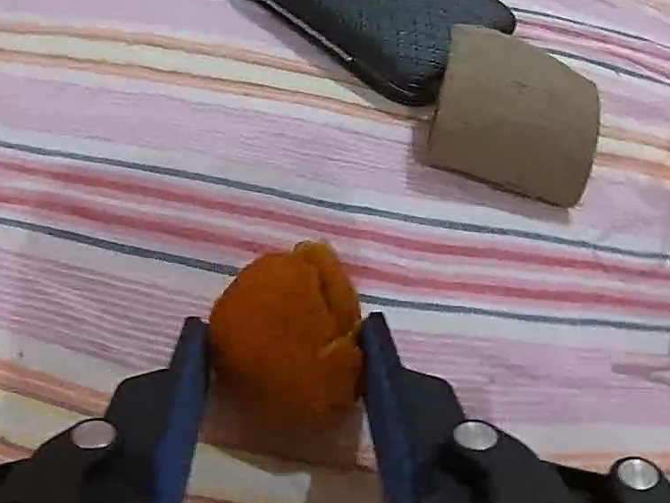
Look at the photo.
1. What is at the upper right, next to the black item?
A short brown cardboard-like tube
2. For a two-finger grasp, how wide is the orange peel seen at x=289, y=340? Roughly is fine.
Just about 3 centimetres.
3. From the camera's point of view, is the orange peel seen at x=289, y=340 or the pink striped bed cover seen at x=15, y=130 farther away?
That would be the pink striped bed cover.
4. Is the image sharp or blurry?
Blurry
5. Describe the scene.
Two dark gripper fingers are around a crumpled orange object on a striped cloth in pink, white, red and other colors. Farther back are a brown cardboard-like tube and part of a black textured item.
